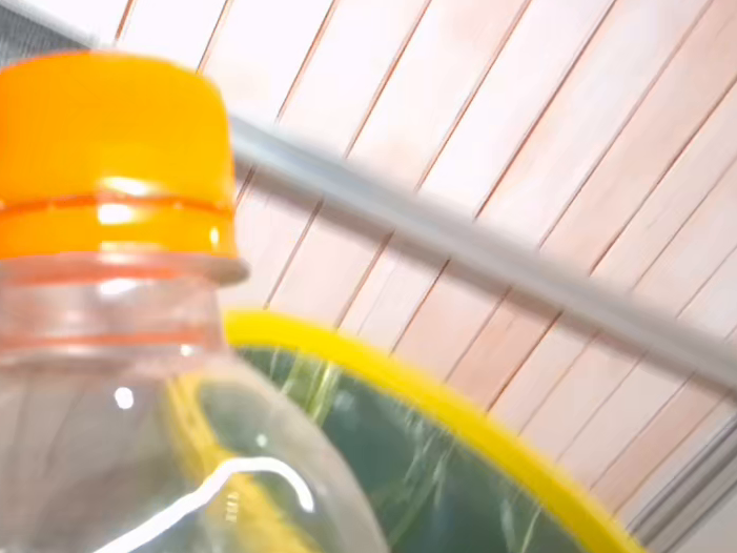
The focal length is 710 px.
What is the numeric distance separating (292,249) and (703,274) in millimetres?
408

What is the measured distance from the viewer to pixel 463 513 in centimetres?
47.3

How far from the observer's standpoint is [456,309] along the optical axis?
0.73 m

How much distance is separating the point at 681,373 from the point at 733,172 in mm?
199

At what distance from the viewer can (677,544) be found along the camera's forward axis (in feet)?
3.10

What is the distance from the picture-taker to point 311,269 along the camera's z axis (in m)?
0.65

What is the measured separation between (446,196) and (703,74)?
8.55 inches

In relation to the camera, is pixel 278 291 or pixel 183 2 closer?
pixel 183 2

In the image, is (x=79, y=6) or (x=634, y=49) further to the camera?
(x=634, y=49)

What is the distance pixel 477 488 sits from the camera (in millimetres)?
475

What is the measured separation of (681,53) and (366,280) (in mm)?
289

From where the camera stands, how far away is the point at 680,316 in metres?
0.83

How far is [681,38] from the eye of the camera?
0.70 meters

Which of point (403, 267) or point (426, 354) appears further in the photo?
point (426, 354)

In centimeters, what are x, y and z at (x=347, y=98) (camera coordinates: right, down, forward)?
(-2.3, -12.9, 59.7)

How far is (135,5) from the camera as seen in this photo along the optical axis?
0.49 meters

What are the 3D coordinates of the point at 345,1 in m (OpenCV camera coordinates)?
(-0.024, -0.187, 0.566)

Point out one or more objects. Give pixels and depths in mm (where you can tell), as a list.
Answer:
- bin (580, 512): 453 mm
- orange cap (95, 162)
